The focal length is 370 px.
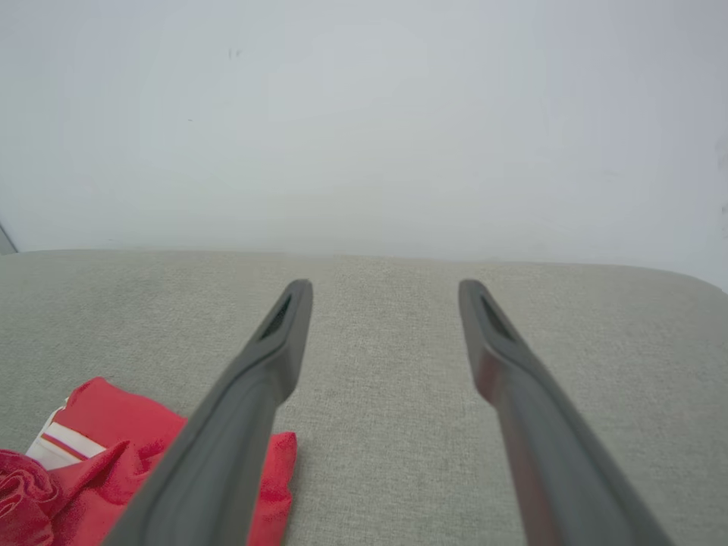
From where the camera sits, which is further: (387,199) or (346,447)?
(387,199)

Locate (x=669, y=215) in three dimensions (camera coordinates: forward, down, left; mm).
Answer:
(548, -90, -478)

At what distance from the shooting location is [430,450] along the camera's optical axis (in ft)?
0.832

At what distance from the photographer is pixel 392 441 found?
0.261 metres

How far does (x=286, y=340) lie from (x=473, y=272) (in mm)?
392

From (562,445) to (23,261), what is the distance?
76.4cm

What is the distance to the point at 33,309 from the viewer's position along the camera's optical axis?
0.442 metres

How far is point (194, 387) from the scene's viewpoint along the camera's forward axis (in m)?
0.316

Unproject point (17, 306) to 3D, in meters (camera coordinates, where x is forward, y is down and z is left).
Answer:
(0.450, 0.041, 0.417)

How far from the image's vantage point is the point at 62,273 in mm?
522

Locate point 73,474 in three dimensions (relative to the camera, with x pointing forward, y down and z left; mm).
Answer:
(233, 126, 182)

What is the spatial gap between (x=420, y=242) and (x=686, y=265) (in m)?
0.448

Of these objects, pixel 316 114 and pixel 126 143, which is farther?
pixel 126 143

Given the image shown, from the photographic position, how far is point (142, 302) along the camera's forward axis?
432mm

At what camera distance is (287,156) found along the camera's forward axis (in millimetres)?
612

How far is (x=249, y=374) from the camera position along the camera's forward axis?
77 mm

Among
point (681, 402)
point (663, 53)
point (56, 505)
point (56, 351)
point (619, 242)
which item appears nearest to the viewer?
point (56, 505)

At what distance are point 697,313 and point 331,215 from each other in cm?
52.0

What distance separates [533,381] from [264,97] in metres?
0.604

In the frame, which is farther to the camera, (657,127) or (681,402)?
(657,127)

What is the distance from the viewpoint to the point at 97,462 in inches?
9.15

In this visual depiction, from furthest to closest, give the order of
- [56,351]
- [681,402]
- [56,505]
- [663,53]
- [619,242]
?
[619,242], [663,53], [56,351], [681,402], [56,505]

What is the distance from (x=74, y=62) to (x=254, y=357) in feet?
2.523
